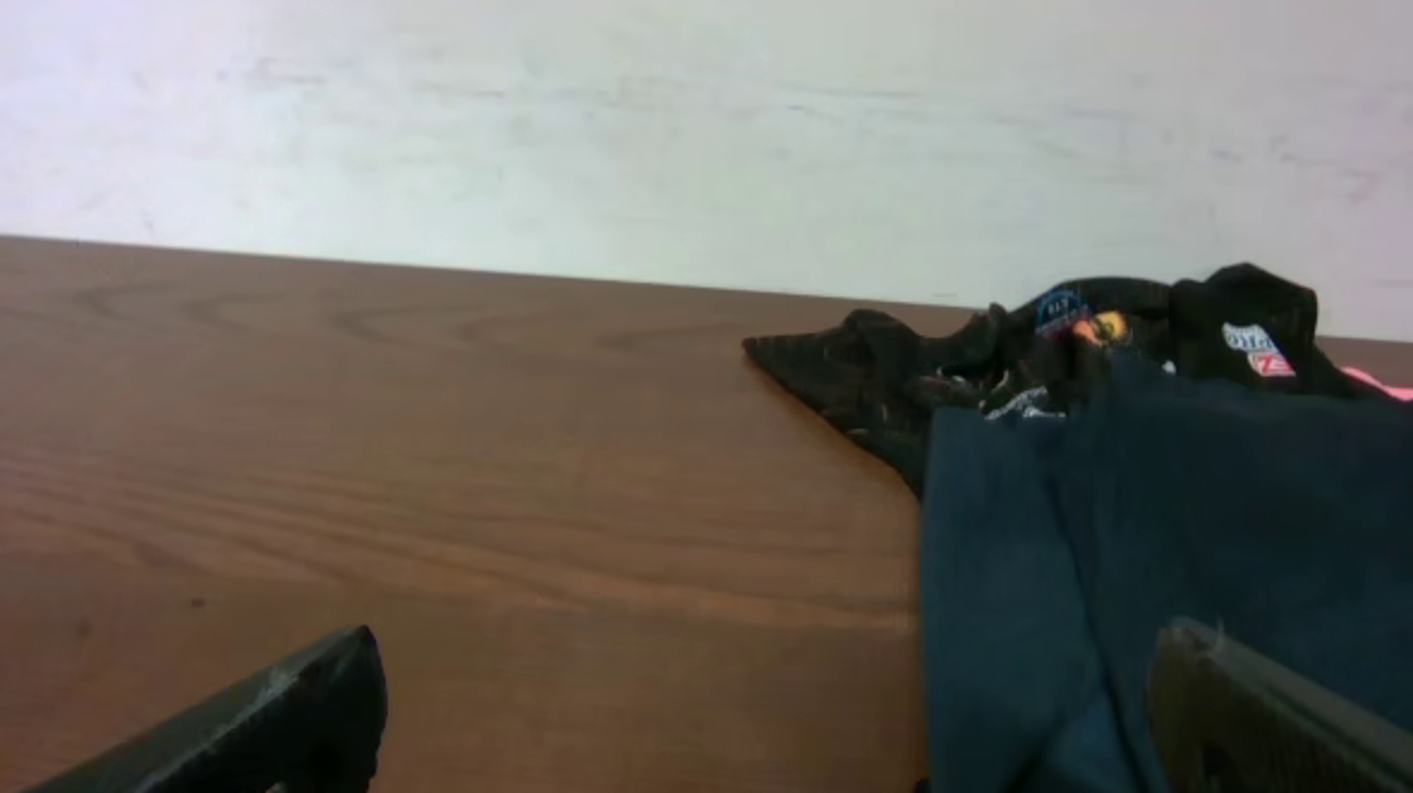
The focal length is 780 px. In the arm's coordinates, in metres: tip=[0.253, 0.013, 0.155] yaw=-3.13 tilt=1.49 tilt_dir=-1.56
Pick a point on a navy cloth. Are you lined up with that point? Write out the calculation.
Navy cloth: at (1011, 612)
Going straight down, the gripper lands: below the picture
Error right in the picture ≈ 0.096 m
Error up in the picture ≈ 0.150 m
Picture right, in the arm's axes = (cos(yaw), sin(yaw)) = (cos(-3.13), sin(-3.13)) = (-1.000, -0.012)
Picture up, in the arm's axes = (-sin(yaw), cos(yaw)) = (0.012, -1.000)
Move = error right × picture right + error up × picture up = 0.096 × (-1.000, -0.012) + 0.150 × (0.012, -1.000) = (-0.094, -0.151) m
Target = tip + move = (0.253, 0.013) + (-0.094, -0.151) = (0.159, -0.138) m
Distance to move = √((-0.094)² + (-0.151)²) = 0.178 m
Lined up (within 0.02 m)? 0.178 ≥ 0.02, so no
